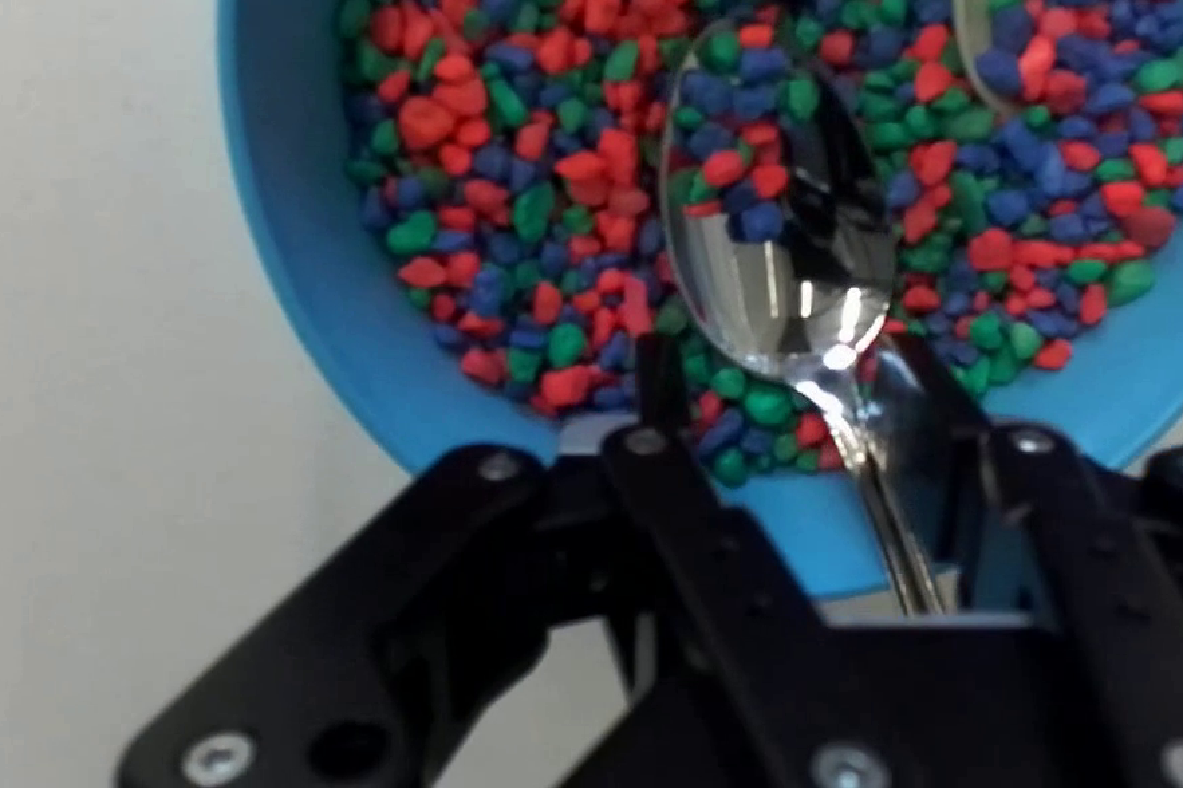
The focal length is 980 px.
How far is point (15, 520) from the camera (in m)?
0.218
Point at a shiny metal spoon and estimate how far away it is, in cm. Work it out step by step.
Location: (785, 296)
Endpoints: (714, 346), (889, 302)
Size in the image = sqrt((889 - 714)**2 + (346 - 302)**2) = 180 px
Actual size ~ 3.4 cm
Distance = focal length * actual size / size in the image = 980 * 3.4 / 180 = 18.5 cm
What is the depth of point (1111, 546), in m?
0.098
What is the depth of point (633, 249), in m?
0.180
